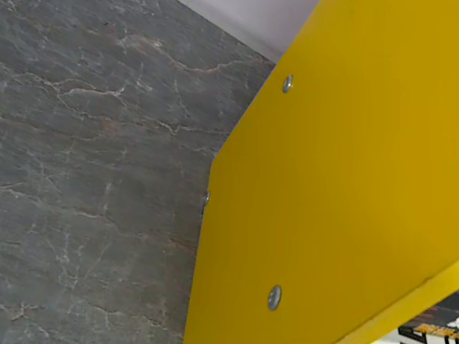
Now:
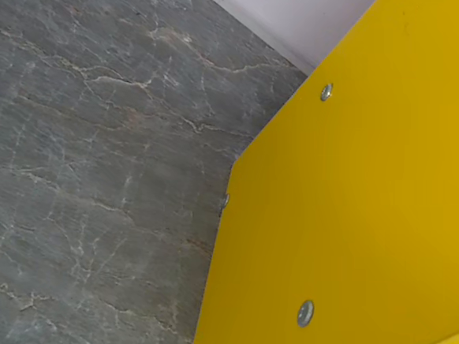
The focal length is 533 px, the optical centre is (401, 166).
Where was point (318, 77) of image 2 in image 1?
[280, 70]
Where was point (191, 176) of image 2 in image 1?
[171, 177]
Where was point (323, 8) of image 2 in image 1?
out of view
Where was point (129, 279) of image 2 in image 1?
[117, 282]
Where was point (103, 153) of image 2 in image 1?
[82, 163]
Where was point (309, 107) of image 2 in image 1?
[274, 100]
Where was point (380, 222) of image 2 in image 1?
[334, 204]
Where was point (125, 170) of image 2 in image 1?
[104, 177]
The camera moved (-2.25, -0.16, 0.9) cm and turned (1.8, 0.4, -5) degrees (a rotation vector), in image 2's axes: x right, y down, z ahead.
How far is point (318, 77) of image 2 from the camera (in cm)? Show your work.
In image 1: (280, 70)
Lens distortion: small, but non-square pixels can throw off triangulation
Depth by eye ≈ 33.2 cm
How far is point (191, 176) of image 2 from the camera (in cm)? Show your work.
In image 1: (171, 177)
Lens distortion: small
Corrected for the turn = (171, 177) rotated by (-1.8, -0.4, 5) degrees = (166, 173)
Disparity in x = 166 - 191 = -25 px
Pixels from centre = 166 - 401 = -235 px
Depth = (focal length × move right - pixels from centre × move ahead) / disparity = (533 × (-2.25) - (-235) × 0.9) / (-25) = (-1199.25 - (-211.5)) / (-25) = -987.75 / (-25) = 39.5 cm
